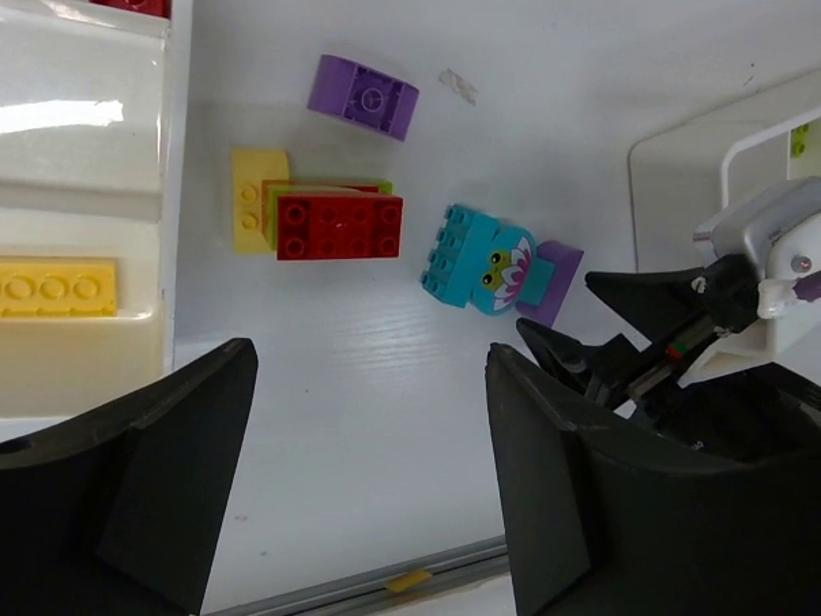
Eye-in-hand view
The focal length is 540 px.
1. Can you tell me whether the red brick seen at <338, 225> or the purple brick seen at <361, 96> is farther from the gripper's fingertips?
The purple brick
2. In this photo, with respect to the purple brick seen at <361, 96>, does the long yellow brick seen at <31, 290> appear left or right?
Left
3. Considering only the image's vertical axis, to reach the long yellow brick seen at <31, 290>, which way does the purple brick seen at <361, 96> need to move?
Down
